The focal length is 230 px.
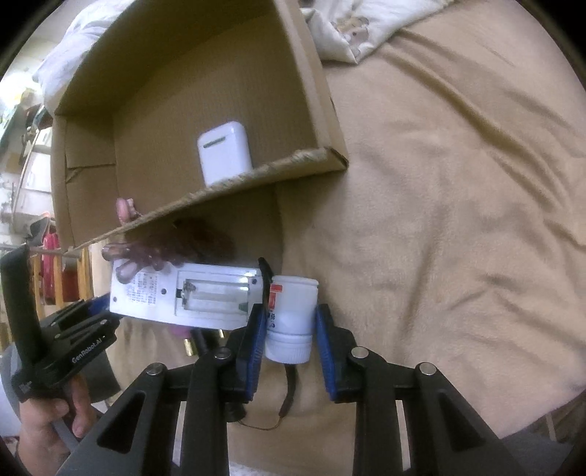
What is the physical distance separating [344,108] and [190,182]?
0.15 metres

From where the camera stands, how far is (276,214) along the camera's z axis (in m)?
0.15

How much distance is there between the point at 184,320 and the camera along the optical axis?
137 mm

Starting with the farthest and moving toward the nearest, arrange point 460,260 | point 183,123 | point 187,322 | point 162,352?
point 162,352
point 183,123
point 187,322
point 460,260

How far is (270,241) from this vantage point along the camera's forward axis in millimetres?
155

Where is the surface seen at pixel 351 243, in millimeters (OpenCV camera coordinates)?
(37, -7, 136)

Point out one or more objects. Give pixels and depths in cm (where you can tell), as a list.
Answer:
- blanket (458, 183): 11.0 cm
- white cloth (351, 26)

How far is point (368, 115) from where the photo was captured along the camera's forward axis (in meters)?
0.14

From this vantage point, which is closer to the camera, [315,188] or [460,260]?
[460,260]

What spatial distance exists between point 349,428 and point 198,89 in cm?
31.2

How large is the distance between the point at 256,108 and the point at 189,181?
9.0cm

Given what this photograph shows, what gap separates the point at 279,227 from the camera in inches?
6.01

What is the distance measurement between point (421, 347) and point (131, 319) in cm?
29.6

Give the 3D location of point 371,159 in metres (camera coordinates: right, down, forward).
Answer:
(0.053, -0.063, 0.135)

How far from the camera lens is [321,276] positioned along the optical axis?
140 millimetres

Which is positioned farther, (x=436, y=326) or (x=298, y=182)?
(x=298, y=182)

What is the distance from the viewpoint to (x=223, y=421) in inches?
2.00

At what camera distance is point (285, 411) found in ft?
0.46
